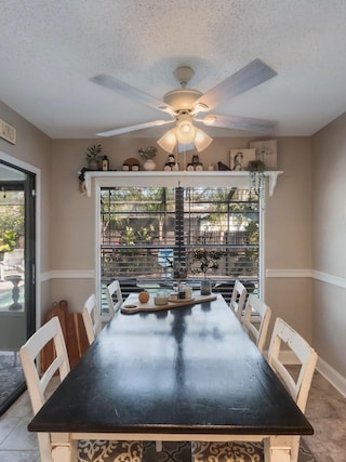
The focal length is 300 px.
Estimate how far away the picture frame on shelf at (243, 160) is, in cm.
331.1
